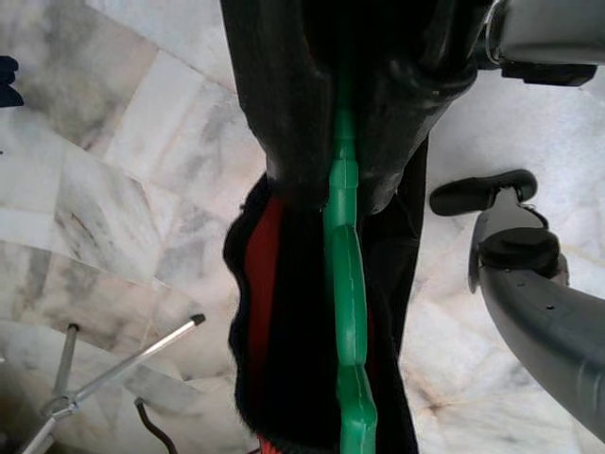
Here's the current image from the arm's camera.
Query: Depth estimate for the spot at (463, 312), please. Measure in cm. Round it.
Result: 86 cm.
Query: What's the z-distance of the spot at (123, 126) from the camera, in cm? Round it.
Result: 85 cm.
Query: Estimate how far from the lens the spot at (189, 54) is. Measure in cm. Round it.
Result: 75 cm.
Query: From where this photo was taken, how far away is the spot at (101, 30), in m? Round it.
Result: 0.77 m.
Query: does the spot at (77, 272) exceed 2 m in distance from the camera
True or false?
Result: False.
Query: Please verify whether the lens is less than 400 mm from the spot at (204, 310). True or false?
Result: False.
